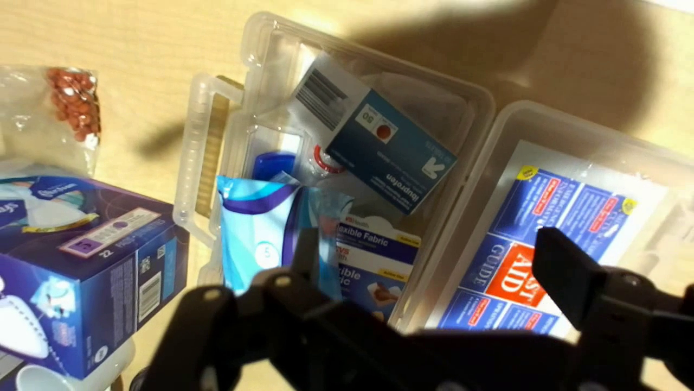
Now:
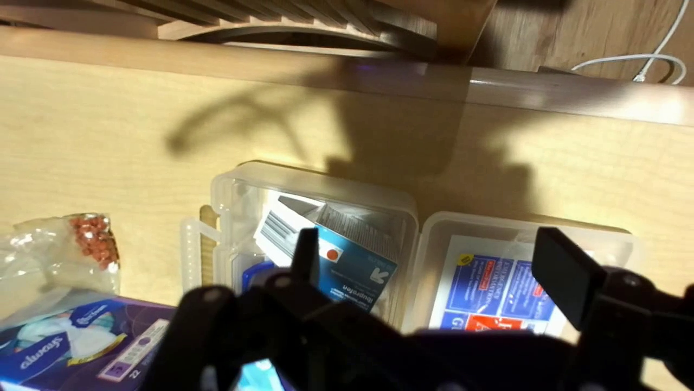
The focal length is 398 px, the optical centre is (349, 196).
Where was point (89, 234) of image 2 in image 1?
[69, 91]
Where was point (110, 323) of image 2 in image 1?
[79, 202]
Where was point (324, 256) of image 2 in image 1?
[373, 133]
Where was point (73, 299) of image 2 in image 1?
[36, 170]
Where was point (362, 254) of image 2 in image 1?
[419, 137]
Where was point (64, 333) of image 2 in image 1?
[20, 201]
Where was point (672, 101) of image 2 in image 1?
out of view
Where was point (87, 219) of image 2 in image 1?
[70, 71]
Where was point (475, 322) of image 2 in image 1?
[517, 253]
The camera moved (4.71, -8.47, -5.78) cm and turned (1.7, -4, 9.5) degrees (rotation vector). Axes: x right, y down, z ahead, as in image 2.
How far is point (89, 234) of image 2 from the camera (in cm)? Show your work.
In image 1: (69, 91)
Lens distortion: small
Corrected for the turn = (69, 91) rotated by (-1.7, 4, -9.5) degrees = (98, 151)
Shift in y = 151 − 234 = -83 px
Pixels from centre = 151 − 196 = -45 px
Depth = (focal length × move down − pixels from centre × move ahead) / shift = (398 × (-8.47) − (-45) × (-5.78)) / (-83) = (-3371.06 − 260.1) / (-83) = -3631.16 / (-83) = 43.7 cm
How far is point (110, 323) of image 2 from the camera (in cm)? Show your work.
In image 1: (79, 202)
Lens distortion: small
Corrected for the turn = (79, 202) rotated by (-1.7, 4, -9.5) degrees = (122, 254)
Shift in y = 254 − 323 = -69 px
Pixels from centre = 254 − 196 = 58 px
Depth = (focal length × move down − pixels from centre × move ahead) / shift = (398 × (-8.47) − 58 × (-5.78)) / (-69) = (-3371.06 − (-335.24)) / (-69) = -3035.82 / (-69) = 44.0 cm
